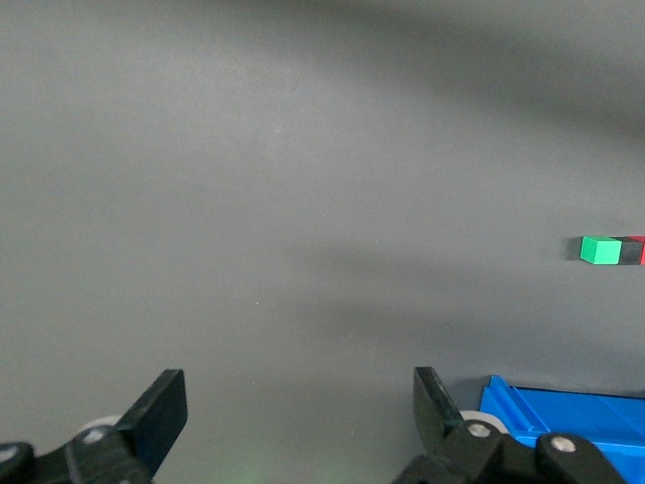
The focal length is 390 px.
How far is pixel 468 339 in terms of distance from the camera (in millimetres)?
635

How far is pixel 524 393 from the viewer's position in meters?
0.64

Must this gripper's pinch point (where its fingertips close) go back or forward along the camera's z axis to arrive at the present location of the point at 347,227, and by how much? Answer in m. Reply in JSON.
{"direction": "forward", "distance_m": 0.434}

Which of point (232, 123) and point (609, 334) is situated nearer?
point (232, 123)

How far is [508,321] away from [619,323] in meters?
0.18

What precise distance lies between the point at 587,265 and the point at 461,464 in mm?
646

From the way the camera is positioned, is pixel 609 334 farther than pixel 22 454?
Yes

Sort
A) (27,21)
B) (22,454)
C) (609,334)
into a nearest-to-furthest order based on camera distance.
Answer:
1. (22,454)
2. (27,21)
3. (609,334)

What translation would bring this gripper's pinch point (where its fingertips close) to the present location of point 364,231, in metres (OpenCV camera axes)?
(0.069, -0.085, 0.435)

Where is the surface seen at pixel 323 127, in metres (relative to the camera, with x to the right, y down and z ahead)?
(-0.004, -0.173, 0.568)

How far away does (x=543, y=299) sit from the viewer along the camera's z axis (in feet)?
2.04

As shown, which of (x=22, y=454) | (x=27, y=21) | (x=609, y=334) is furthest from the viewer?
(x=609, y=334)

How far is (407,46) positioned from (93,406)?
0.77 m

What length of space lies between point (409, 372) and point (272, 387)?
230 millimetres

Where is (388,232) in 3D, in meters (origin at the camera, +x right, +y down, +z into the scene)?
(0.096, -0.021, 0.599)

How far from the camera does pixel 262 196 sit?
590 mm

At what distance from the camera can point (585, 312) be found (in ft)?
2.05

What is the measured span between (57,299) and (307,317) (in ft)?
1.32

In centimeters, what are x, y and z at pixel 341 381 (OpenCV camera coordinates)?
(2.6, 22.6, 65.1)

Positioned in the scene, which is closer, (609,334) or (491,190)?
(491,190)

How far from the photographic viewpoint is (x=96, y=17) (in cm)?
53.8

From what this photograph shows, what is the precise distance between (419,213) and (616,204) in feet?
0.99

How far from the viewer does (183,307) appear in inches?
24.61

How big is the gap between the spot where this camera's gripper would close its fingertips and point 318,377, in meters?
0.51

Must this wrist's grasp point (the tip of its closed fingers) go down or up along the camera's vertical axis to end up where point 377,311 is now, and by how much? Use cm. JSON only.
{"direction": "down", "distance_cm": 4.1}

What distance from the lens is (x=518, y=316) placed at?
2.058ft

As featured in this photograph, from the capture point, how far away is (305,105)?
1.842ft
